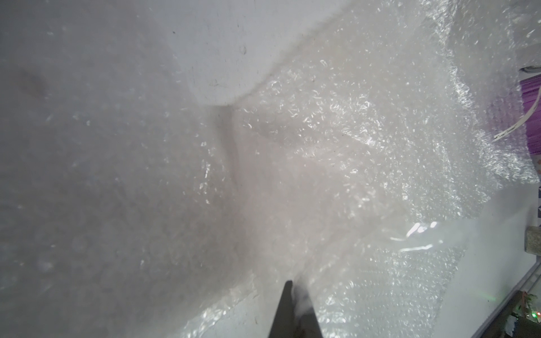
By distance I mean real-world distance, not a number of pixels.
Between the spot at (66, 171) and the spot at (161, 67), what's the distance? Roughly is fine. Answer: 6 cm
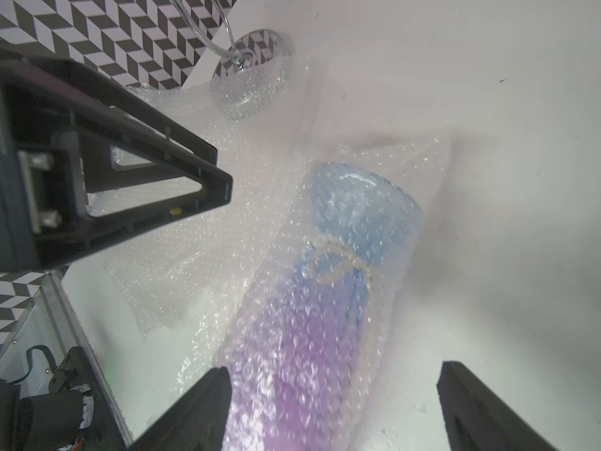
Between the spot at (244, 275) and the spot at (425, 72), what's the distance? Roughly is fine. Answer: 30 cm
